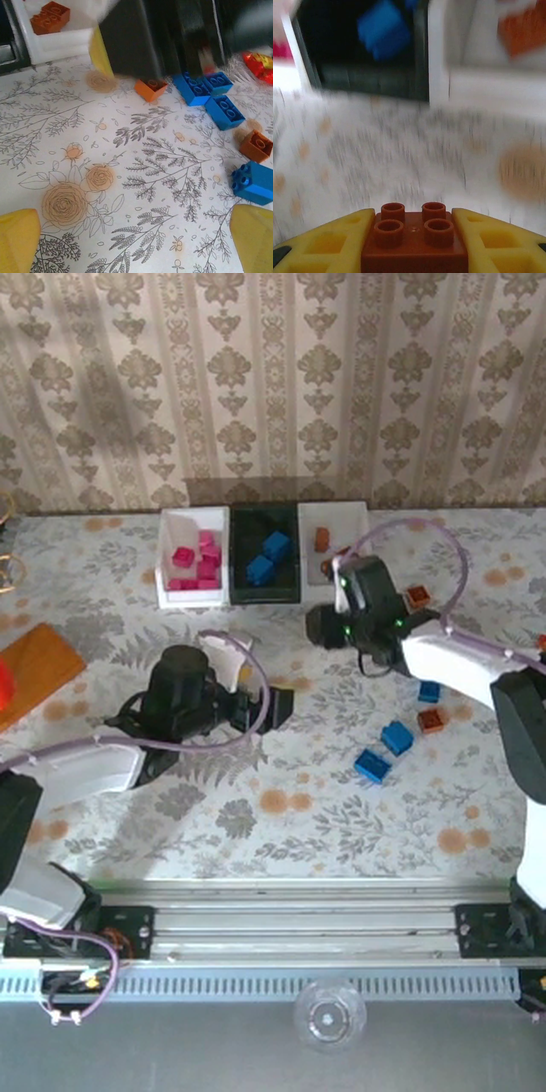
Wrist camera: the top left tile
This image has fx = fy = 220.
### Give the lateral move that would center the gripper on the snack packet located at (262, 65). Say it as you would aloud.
ten inches right

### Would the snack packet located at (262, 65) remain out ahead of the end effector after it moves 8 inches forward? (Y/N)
Y

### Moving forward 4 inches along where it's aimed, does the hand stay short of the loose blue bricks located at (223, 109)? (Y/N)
Y

